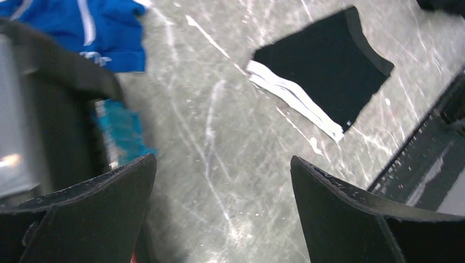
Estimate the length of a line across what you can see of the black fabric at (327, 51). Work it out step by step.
Real span ≈ 18.0 cm
Edges: (300, 31), (377, 90)
Span in pixels = sqrt((377 - 300)^2 + (90 - 31)^2) = 97 px
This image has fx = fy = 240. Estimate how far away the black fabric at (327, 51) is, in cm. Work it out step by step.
Depth = focal length * real span / span in pixels = 240 * 18.0 / 97 = 44.5 cm
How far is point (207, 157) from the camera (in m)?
0.37
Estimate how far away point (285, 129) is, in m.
0.40
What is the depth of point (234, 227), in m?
0.36
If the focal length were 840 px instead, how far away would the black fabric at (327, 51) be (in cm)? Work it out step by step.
Depth = focal length * real span / span in pixels = 840 * 18.0 / 97 = 155.9 cm
